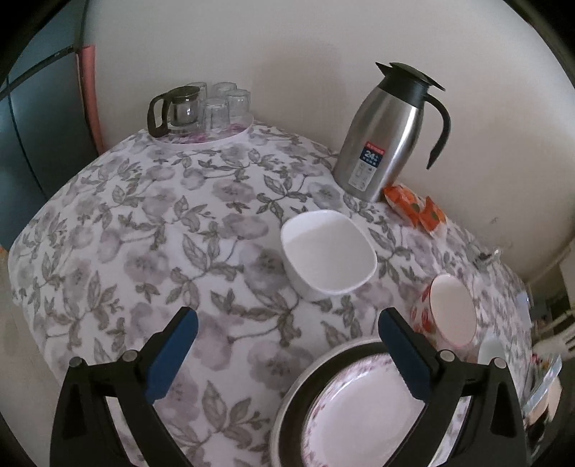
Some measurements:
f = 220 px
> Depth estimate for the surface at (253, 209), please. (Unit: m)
Roughly 0.341 m.
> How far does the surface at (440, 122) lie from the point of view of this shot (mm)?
355 mm.
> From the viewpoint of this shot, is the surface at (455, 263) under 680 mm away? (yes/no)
Yes
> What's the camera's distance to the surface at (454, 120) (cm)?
Estimated at 33.0 cm.
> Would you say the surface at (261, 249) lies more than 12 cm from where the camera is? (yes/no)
Yes
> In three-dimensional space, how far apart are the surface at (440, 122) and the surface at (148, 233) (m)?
About 0.621 m.
